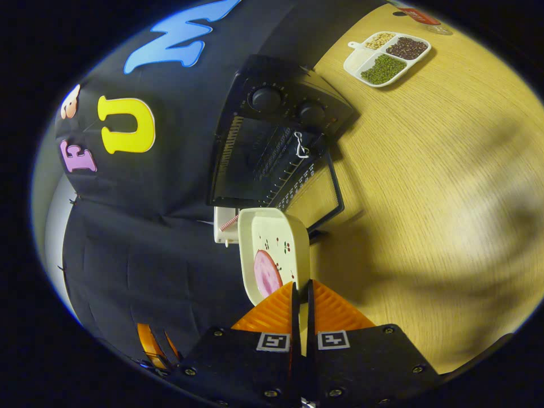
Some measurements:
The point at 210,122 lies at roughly 22.7in from the camera.
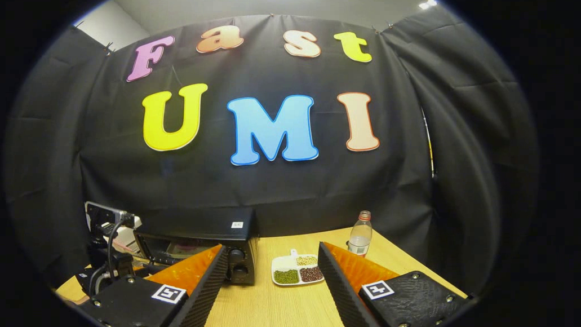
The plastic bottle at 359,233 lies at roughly 15.8in from the camera.
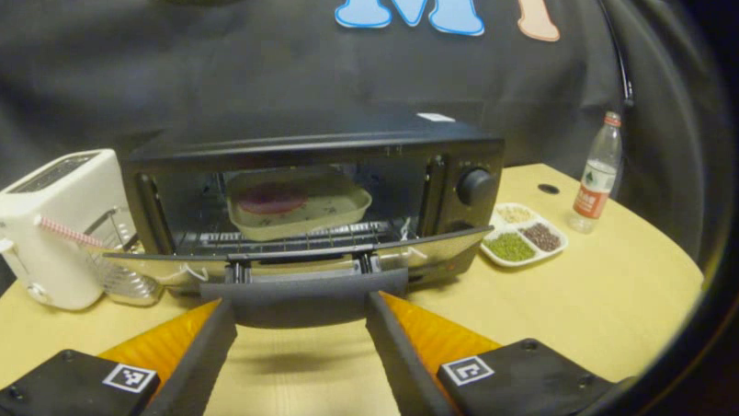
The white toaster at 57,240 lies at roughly 7.0in from the camera.
